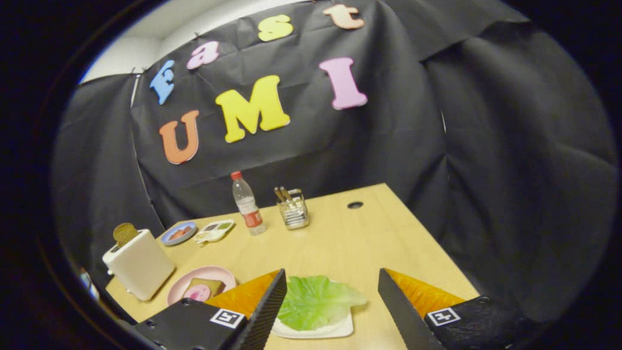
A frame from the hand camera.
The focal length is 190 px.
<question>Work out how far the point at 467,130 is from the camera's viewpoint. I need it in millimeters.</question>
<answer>569 mm.</answer>
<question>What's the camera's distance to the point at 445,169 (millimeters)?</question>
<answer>785 mm.</answer>
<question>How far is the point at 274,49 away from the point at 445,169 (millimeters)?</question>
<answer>1151 mm.</answer>
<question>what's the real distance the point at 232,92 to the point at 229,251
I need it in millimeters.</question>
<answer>859 mm.</answer>
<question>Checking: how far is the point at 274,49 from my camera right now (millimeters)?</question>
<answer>796 mm.</answer>
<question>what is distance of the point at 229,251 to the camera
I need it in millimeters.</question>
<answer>511 mm.</answer>
